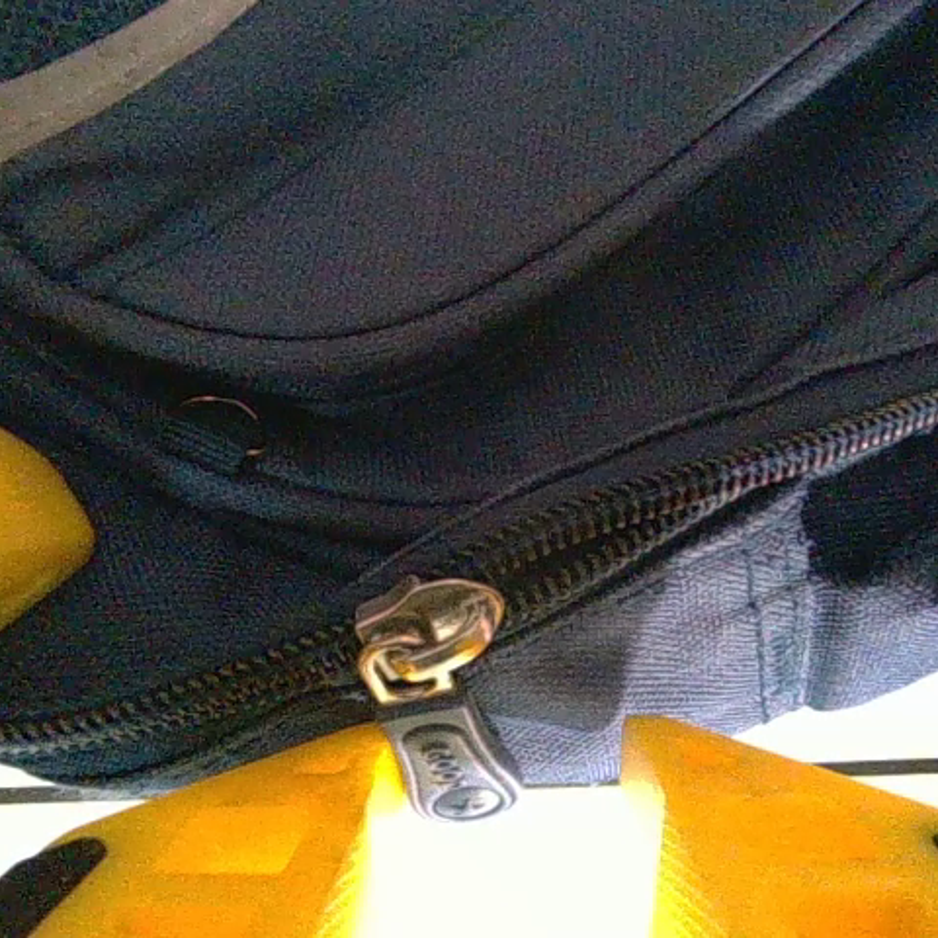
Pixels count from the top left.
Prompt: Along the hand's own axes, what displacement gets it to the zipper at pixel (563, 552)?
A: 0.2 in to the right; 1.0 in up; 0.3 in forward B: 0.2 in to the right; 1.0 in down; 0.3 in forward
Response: A: 0.2 in to the right; 1.0 in up; 0.3 in forward

